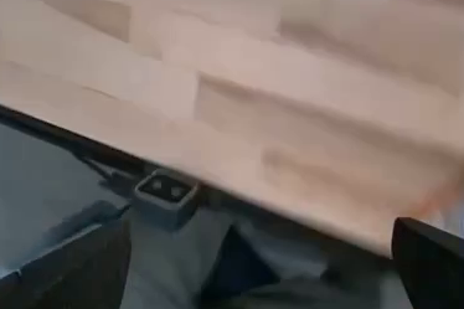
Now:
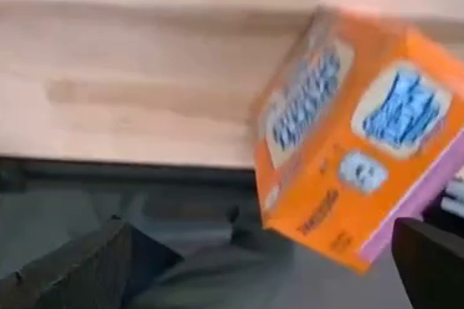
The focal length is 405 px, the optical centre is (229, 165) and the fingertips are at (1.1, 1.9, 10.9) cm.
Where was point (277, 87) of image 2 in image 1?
[436, 208]
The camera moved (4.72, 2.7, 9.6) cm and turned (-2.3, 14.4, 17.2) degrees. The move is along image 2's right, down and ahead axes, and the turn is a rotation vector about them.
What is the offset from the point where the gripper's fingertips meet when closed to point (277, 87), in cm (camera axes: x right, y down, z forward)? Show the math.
In image 1: (436, 208)
Lens distortion: small
Corrected for the turn = (436, 208) rotated by (2.3, -14.4, -17.2) degrees = (322, 146)
Disparity in y = 146 - 87 = 59 px
Pixels from centre = 146 - 165 = -19 px
Depth = (focal length * move down - pixels from centre * move ahead) / disparity = (405 * 2.7 - (-19) * 9.6) / 59 = (1093.5 - (-182.4)) / 59 = 1275.9 / 59 = 21.6 cm
Right of the camera = (x - centre x) * depth / focal length = (277 - 229) * 21.6 / 405 = 2.6 cm
Down from the camera = (y - centre y) * depth / focal length = (87 - 165) * 21.6 / 405 = -4.2 cm
Offset = (right, down, depth) - fingertips = (2.6, -4.2, 21.6) - (1.1, 1.9, 10.9) = (1.5, -6.1, 10.7) cm
Would closing now pinch that exact spot? no
